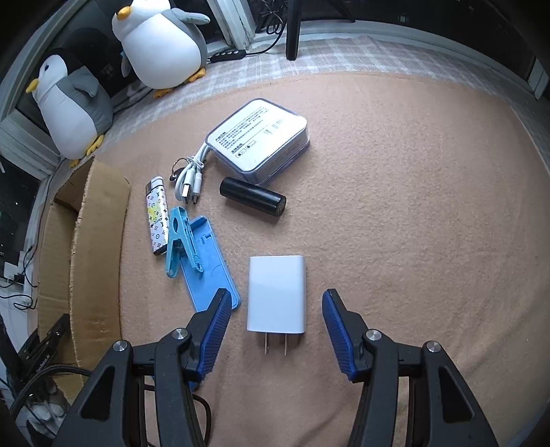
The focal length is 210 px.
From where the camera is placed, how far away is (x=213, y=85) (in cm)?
23.8

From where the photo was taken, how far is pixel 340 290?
0.441 feet

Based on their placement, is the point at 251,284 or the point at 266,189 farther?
the point at 266,189

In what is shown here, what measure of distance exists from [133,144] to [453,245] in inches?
15.46

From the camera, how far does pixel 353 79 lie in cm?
18.5

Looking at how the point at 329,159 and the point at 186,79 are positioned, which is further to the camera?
the point at 186,79

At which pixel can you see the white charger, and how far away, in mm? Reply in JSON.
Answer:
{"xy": [276, 292], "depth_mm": 121}

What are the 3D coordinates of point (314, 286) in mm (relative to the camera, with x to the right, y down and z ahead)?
(25, 32, 139)

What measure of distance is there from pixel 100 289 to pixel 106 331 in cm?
4.1

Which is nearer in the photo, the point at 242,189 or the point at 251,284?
the point at 251,284

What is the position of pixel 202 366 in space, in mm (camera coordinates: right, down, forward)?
(-27, 46, 64)

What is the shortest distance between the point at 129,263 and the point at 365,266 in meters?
0.21

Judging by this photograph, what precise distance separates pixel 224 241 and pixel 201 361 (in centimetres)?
10.6

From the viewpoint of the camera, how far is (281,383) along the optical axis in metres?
0.12

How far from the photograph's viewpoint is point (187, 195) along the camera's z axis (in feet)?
0.53

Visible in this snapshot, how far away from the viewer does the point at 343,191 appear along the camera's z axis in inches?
5.98

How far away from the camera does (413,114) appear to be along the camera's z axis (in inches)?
6.20

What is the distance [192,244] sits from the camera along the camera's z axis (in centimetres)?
15.4
